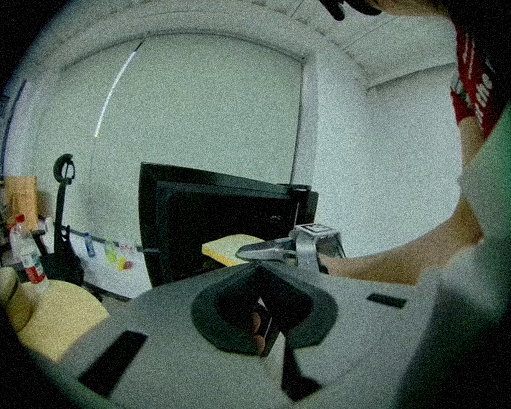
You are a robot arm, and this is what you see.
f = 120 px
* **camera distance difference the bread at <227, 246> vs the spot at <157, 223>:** 13.4 centimetres
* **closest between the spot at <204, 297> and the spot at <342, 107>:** the spot at <204, 297>
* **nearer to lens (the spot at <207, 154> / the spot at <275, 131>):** the spot at <207, 154>
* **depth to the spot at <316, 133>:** 76.9 centimetres
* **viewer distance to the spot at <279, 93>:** 84.3 centimetres
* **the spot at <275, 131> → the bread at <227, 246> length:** 95.9 centimetres
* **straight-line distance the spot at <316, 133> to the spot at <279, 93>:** 51.3 centimetres
